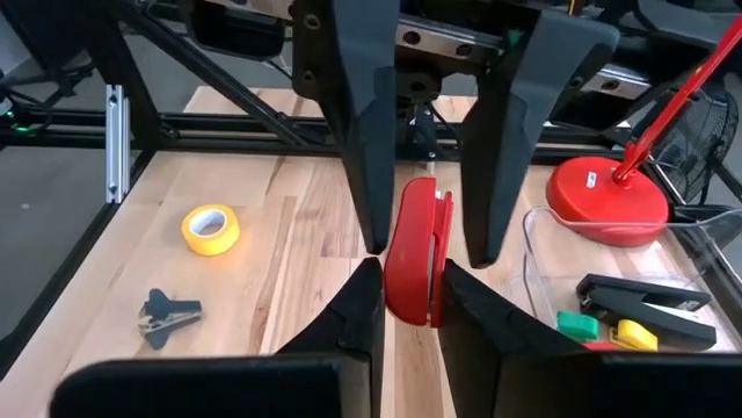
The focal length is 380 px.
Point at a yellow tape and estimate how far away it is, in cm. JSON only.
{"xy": [210, 218], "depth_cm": 46.2}
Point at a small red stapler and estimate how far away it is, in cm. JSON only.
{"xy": [415, 257], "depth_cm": 9.6}
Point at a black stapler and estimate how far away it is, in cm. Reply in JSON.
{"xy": [617, 300], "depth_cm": 38.0}
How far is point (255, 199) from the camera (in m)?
0.517
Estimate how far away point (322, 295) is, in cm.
41.7
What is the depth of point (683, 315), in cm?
37.6
